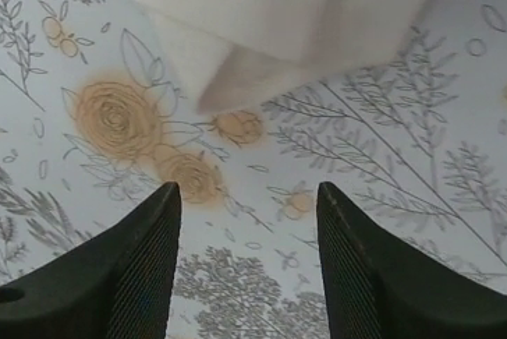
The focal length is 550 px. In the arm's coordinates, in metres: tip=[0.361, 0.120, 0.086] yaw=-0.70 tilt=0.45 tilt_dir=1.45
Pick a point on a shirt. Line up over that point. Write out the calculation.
Shirt: pixel (240, 81)
Going straight down, the gripper lands at: (295, 92)
Error right in the picture ≈ -0.022 m
Error up in the picture ≈ 0.001 m
Picture right, in the arm's axes = (cos(yaw), sin(yaw)) = (cos(-0.70), sin(-0.70)) = (0.765, -0.644)
Picture up, in the arm's axes = (-sin(yaw), cos(yaw)) = (0.644, 0.765)
Move = error right × picture right + error up × picture up = -0.022 × (0.765, -0.644) + 0.001 × (0.644, 0.765) = (-0.016, 0.015) m
Goal = tip + move = (0.361, 0.120) + (-0.016, 0.015) = (0.345, 0.135) m
Distance to move = √((-0.016)² + 0.015²) = 0.022 m
Lined up already (within 0.02 m)? 0.022 ≥ 0.02, so no
